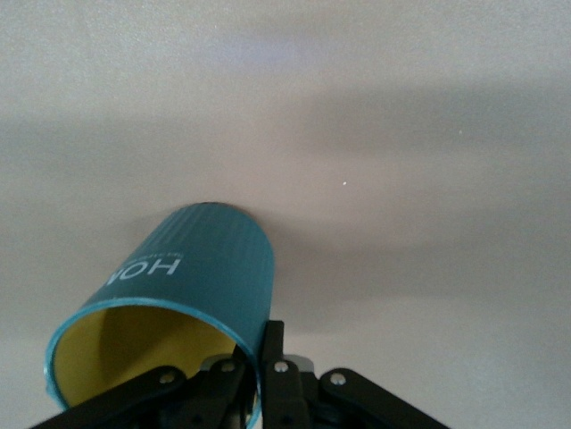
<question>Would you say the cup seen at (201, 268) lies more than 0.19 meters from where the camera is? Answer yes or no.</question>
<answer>no</answer>
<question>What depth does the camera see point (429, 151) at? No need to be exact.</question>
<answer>about 0.18 meters</answer>
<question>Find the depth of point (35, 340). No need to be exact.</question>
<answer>about 0.25 meters</answer>
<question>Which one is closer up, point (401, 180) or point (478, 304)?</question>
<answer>point (401, 180)</answer>
